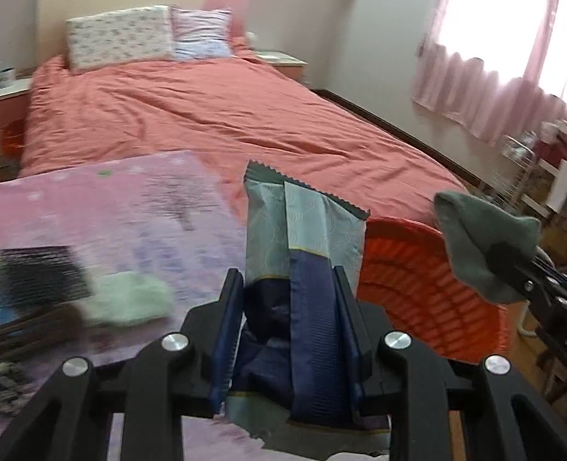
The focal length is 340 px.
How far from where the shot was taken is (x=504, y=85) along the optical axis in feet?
5.789

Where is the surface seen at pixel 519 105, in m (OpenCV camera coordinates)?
(1.588, -0.794, 1.722)

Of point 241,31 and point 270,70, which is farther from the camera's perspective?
point 241,31

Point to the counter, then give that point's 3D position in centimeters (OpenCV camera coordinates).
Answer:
(16,223), at (-32.9, 0.1, 31.8)

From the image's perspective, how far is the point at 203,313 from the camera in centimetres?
9.2

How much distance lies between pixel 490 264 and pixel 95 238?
37.0 cm

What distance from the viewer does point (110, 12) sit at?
1505 millimetres

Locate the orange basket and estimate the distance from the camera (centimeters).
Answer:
(432, 296), 48.2 centimeters

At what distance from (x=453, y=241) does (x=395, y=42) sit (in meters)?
2.876

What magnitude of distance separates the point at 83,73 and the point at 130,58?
1.021 ft

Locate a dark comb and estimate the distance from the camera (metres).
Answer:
(38, 279), 0.238 metres

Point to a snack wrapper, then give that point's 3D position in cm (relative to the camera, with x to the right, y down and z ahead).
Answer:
(300, 235), at (0.6, 0.2, 11.8)

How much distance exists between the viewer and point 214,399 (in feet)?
0.218

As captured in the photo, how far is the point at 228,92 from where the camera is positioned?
152.4 cm

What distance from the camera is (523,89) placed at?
5.440 ft

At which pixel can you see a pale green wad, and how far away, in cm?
(126, 301), 26.8 cm

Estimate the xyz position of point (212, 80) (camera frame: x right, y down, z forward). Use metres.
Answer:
(-0.386, -0.799, 1.642)

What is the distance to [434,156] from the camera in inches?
98.85

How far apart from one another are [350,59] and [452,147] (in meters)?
1.303

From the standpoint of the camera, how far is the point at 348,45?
9.187 ft

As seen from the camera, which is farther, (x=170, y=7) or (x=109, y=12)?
(x=170, y=7)

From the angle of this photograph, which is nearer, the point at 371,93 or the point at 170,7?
the point at 170,7
